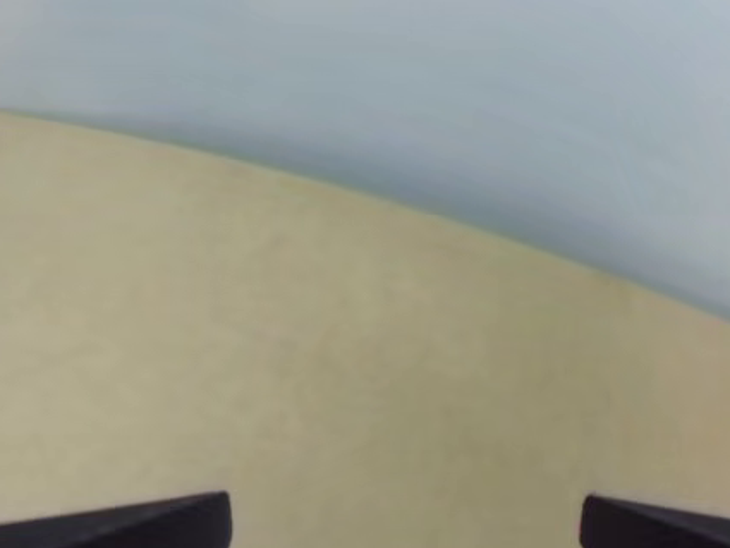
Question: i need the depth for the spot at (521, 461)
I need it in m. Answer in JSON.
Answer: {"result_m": 0.379}

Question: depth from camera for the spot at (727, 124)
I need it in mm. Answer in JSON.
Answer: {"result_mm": 402}

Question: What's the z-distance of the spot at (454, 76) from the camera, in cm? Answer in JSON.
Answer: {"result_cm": 40.4}

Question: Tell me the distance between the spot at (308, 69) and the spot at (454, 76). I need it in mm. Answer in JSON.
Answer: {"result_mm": 102}

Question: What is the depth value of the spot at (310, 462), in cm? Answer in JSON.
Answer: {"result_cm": 33.8}

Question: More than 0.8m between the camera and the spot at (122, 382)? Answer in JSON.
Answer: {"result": false}

